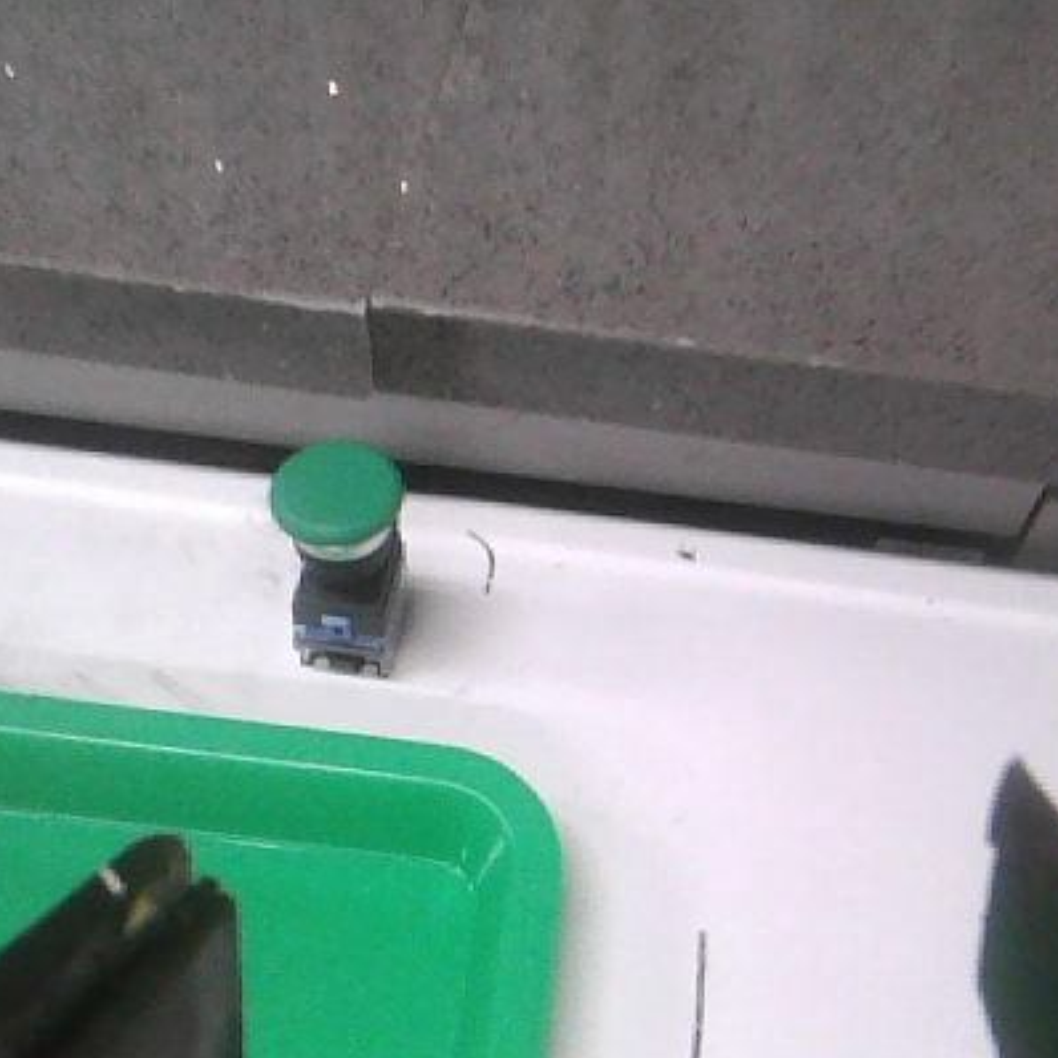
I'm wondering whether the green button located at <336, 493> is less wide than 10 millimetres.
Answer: no
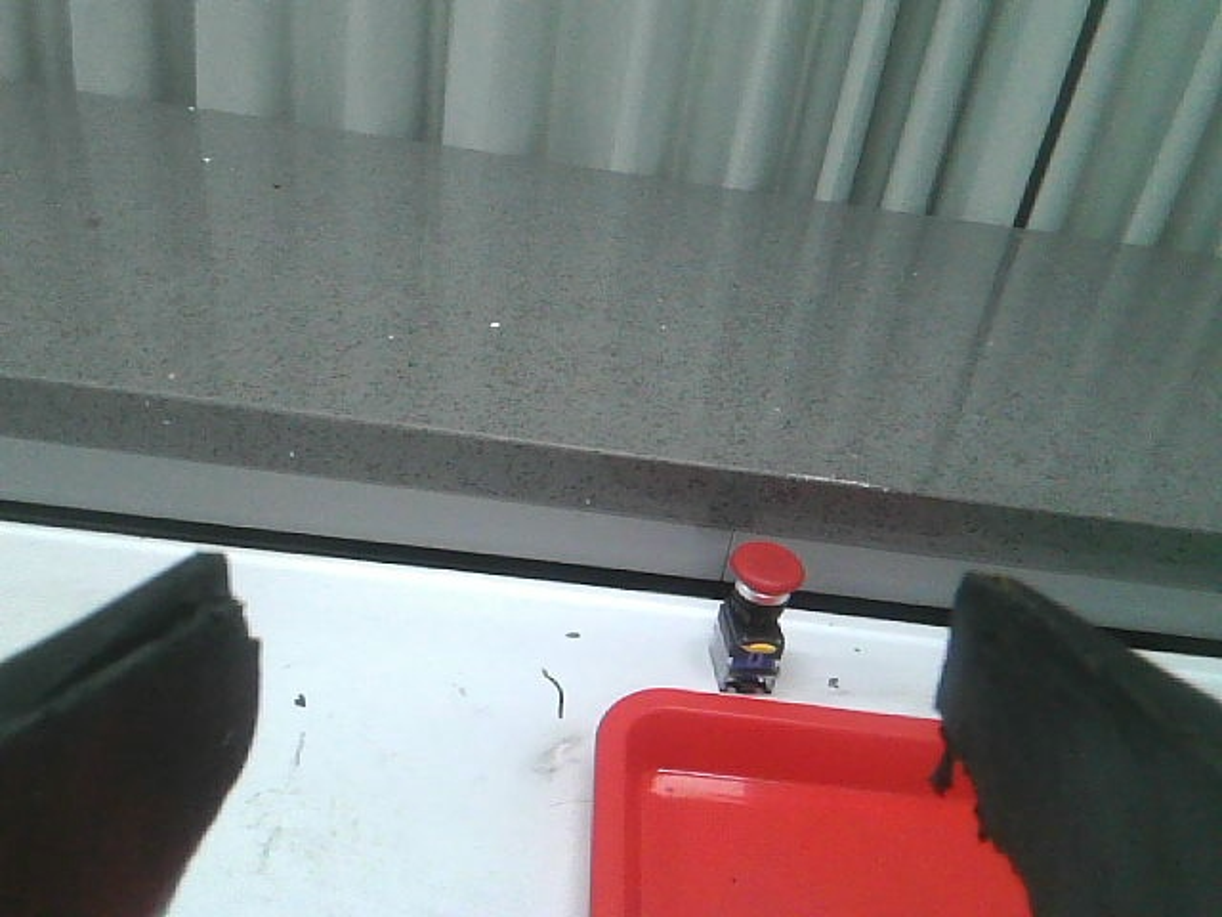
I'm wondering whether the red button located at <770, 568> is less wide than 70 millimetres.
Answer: yes
